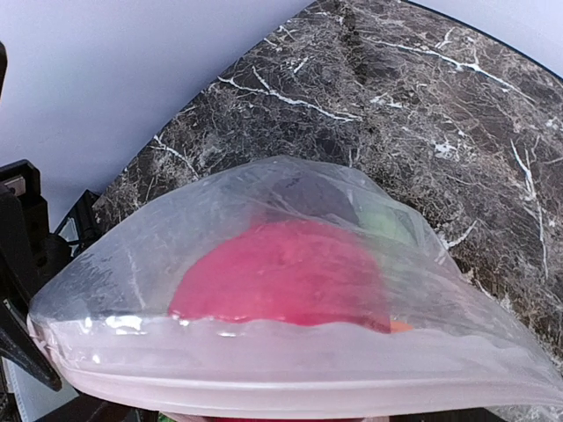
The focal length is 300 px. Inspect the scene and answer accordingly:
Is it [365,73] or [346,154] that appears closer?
[346,154]

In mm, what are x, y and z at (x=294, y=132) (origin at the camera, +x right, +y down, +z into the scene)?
(28, -109, 404)

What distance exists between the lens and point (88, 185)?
54.9cm

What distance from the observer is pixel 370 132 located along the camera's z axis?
1.183 ft

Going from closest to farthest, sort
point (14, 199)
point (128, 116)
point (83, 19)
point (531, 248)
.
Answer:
point (14, 199) < point (531, 248) < point (83, 19) < point (128, 116)

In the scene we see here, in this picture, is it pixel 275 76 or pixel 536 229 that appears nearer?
pixel 536 229

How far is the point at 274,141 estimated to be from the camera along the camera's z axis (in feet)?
1.346

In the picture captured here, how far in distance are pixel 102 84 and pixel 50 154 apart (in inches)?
6.55

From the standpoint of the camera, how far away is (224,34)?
49.7 cm

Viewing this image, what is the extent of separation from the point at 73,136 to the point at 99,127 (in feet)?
0.177

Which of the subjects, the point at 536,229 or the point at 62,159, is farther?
the point at 62,159

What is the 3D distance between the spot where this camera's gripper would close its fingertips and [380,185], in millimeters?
279

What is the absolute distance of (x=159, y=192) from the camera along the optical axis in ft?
1.512

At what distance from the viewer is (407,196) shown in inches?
12.40

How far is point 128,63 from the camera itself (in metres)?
0.436

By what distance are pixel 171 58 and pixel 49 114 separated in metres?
0.241

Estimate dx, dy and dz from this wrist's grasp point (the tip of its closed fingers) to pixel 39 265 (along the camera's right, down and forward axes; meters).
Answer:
(-0.137, -0.021, 0.043)

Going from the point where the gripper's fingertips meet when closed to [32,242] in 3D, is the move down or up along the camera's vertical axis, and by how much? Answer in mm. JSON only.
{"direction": "up", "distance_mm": 34}

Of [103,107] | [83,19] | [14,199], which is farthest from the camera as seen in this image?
[103,107]

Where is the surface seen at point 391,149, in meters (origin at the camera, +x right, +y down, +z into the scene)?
(0.144, -0.075, 0.342)

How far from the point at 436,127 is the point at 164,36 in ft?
1.495

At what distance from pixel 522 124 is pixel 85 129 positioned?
690mm

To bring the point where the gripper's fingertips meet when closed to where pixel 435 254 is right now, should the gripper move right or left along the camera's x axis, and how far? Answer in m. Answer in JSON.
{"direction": "right", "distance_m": 0.168}

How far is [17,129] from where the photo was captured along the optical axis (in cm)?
37.7

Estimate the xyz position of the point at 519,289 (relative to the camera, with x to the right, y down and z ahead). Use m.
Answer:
(0.254, 0.081, 0.232)

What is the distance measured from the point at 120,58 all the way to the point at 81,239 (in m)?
0.336

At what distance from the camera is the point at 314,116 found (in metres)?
0.401
